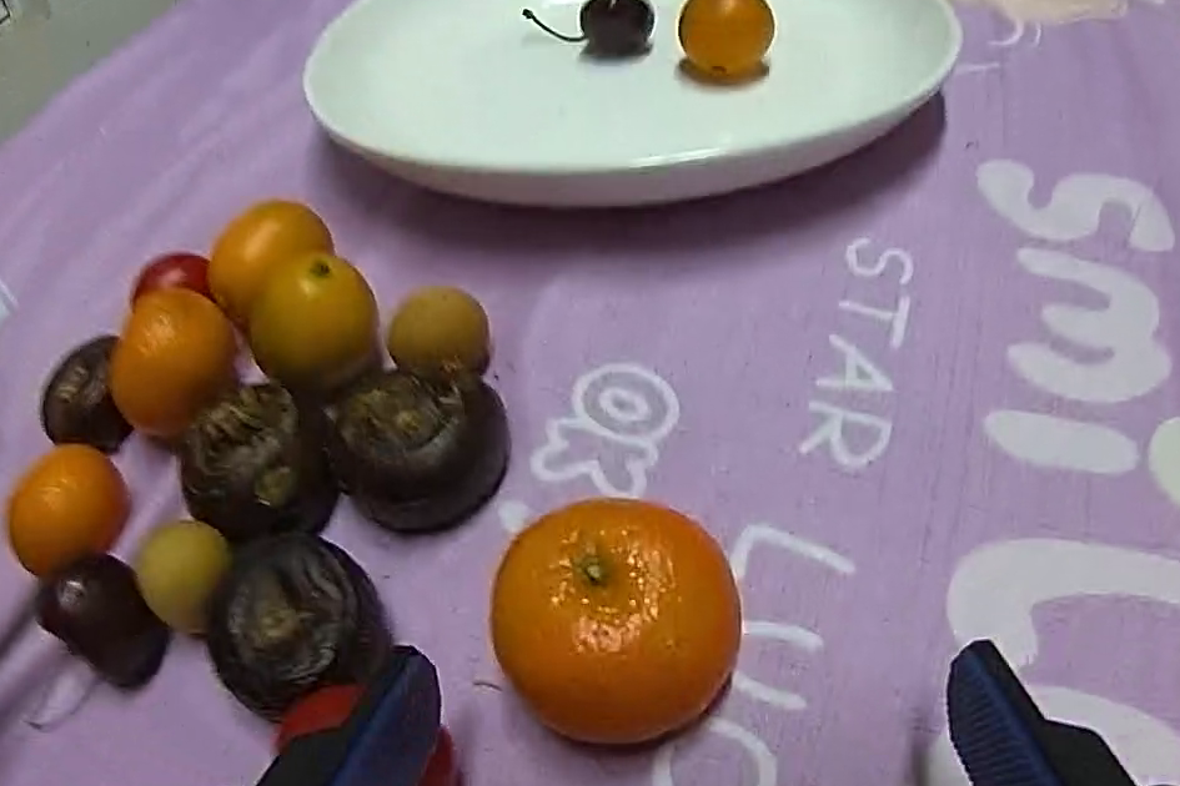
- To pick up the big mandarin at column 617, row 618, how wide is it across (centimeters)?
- I'd put it at 4.4 cm.
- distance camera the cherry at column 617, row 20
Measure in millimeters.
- The depth is 266 mm.
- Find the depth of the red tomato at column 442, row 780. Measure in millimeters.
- The depth is 118 mm.
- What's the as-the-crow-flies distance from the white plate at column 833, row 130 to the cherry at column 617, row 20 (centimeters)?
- Best guess: 12.6 cm.
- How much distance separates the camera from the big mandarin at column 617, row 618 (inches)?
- Estimated at 4.8 in.
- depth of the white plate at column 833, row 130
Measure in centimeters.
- The camera is 19.8 cm from the white plate at column 833, row 130.
